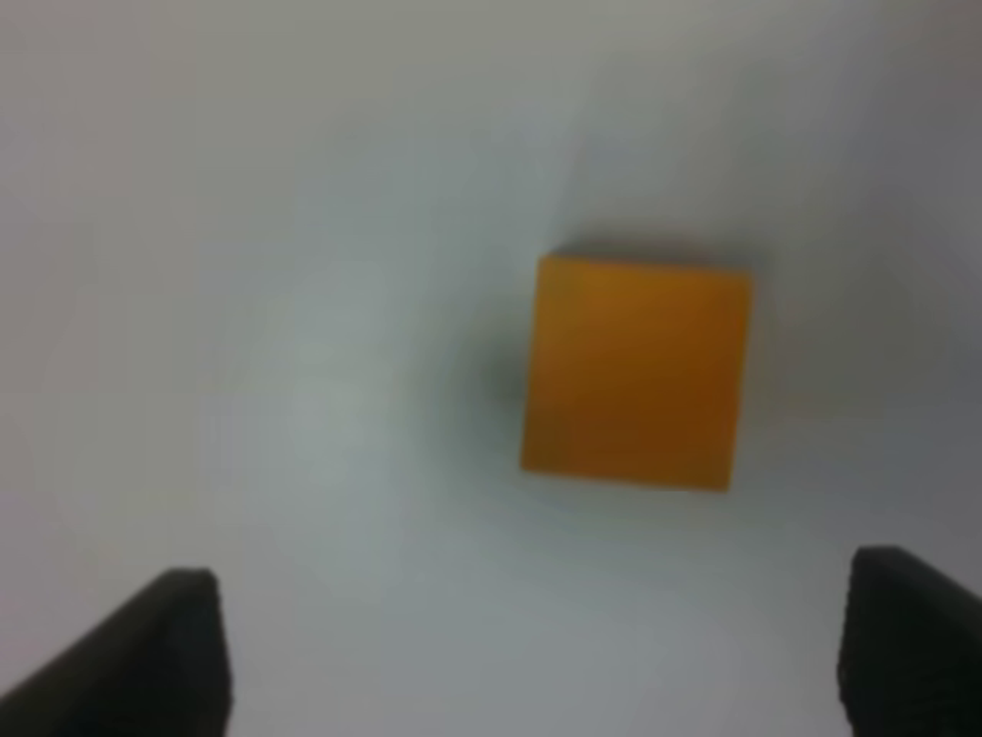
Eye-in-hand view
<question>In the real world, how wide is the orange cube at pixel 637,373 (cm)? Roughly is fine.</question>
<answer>4 centimeters wide.</answer>
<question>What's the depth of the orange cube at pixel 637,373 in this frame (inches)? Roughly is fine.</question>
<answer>Around 7 inches.</answer>
